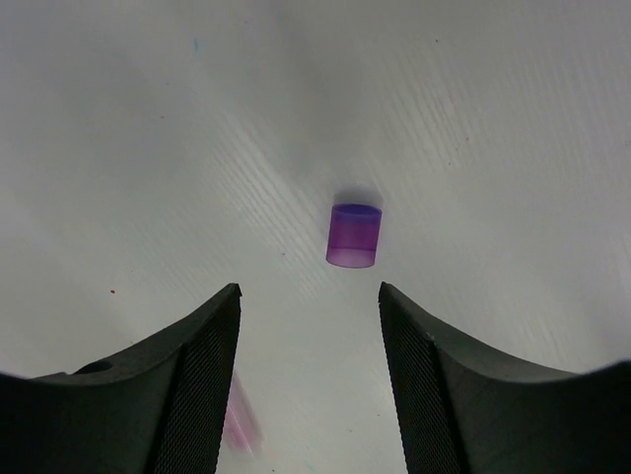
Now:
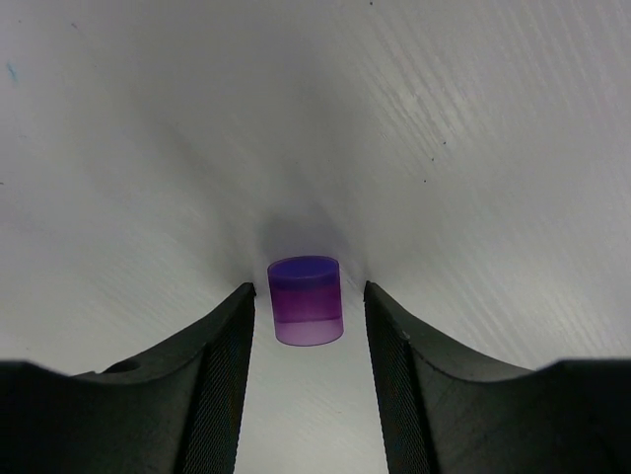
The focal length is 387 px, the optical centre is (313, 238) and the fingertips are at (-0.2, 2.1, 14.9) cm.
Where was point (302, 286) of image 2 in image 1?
[357, 220]
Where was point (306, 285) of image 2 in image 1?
[357, 222]
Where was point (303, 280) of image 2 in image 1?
[358, 217]
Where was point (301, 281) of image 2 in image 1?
[357, 217]
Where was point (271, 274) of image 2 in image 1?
[334, 210]
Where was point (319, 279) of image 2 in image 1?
[368, 219]
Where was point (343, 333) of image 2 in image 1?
[374, 264]
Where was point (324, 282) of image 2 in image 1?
[370, 222]
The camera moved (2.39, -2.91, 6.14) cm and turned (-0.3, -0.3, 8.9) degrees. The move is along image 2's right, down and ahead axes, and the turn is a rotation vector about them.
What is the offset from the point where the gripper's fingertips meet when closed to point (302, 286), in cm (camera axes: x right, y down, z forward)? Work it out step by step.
Match in image 1: (357, 220)
Lens distortion: small
With the camera's turn undone = (357, 220) rotated by (0.3, 0.3, -8.9) degrees = (356, 211)
Shift in y = 211 - 286 = -75 px
Pixels from centre = 211 - 238 = -27 px
Depth = (focal length * move down - pixels from centre * move ahead) / shift = (387 * (-2.91) - (-27) * 6.14) / (-75) = (-1126.17 - (-165.78)) / (-75) = -960.39 / (-75) = 12.8 cm
Right of the camera = (x - centre x) * depth / focal length = (302 - 313) * 12.8 / 387 = -0.4 cm
Down from the camera = (y - centre y) * depth / focal length = (286 - 238) * 12.8 / 387 = 1.6 cm
Offset = (right, down, depth) - fingertips = (-0.4, 1.6, 12.8) - (-0.2, 2.1, 14.9) = (-0.2, -0.5, -2.1) cm
Would the fingertips close on that exact spot? no
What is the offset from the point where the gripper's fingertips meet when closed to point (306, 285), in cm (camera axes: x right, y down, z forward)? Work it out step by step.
Match in image 1: (357, 222)
Lens distortion: small
With the camera's turn undone = (357, 222) rotated by (0.3, 0.3, -8.9) degrees = (356, 213)
Shift in y = 213 - 285 = -72 px
Pixels from centre = 213 - 238 = -25 px
Depth = (focal length * move down - pixels from centre * move ahead) / shift = (387 * (-2.91) - (-25) * 6.14) / (-72) = (-1126.17 - (-153.5)) / (-72) = -972.67 / (-72) = 13.5 cm
Right of the camera = (x - centre x) * depth / focal length = (306 - 313) * 13.5 / 387 = -0.2 cm
Down from the camera = (y - centre y) * depth / focal length = (285 - 238) * 13.5 / 387 = 1.6 cm
Offset = (right, down, depth) - fingertips = (-0.2, 1.6, 13.5) - (-0.2, 2.1, 14.9) = (0.0, -0.5, -1.4) cm
Would the fingertips close on that exact spot? maybe
